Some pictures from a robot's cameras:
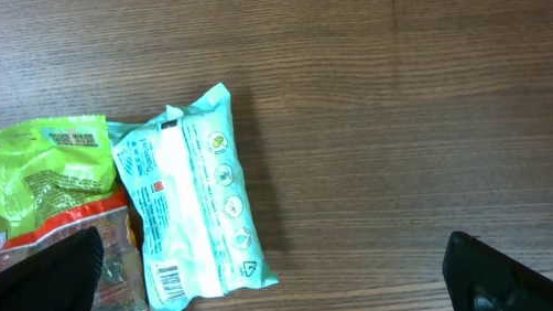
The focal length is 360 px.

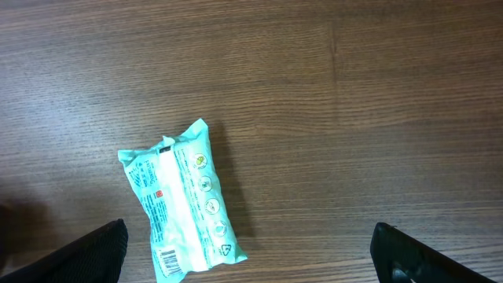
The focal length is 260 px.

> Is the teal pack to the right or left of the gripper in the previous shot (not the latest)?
Left
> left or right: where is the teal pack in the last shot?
Left
